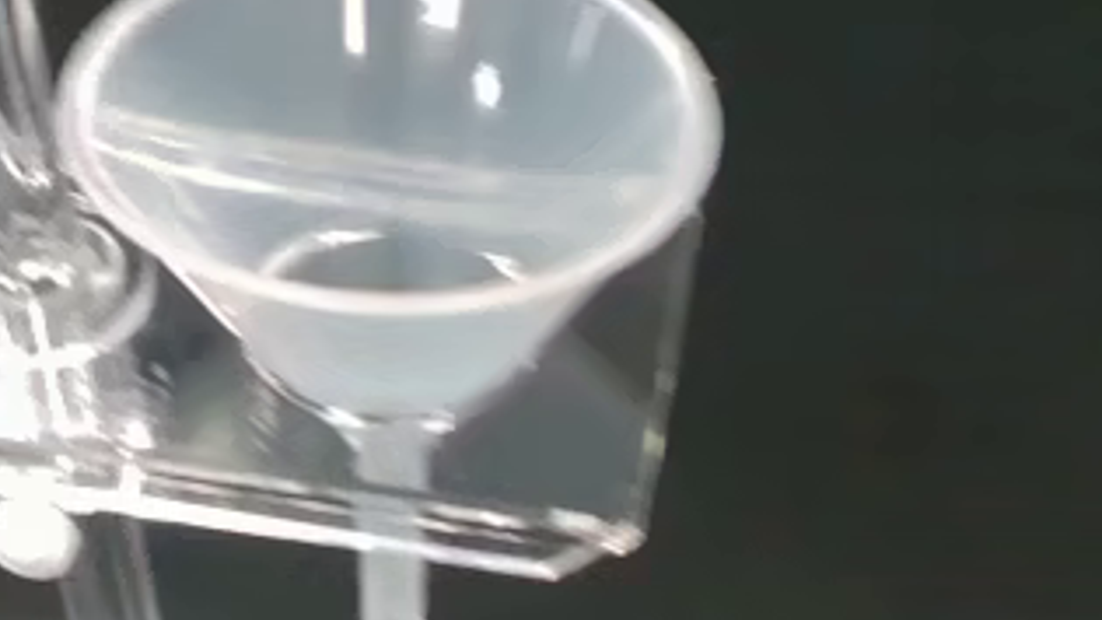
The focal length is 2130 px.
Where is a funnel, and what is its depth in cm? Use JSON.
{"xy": [393, 138], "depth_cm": 32.7}
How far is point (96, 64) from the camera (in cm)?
30.6
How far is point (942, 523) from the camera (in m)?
0.523
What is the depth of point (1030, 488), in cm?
53.0
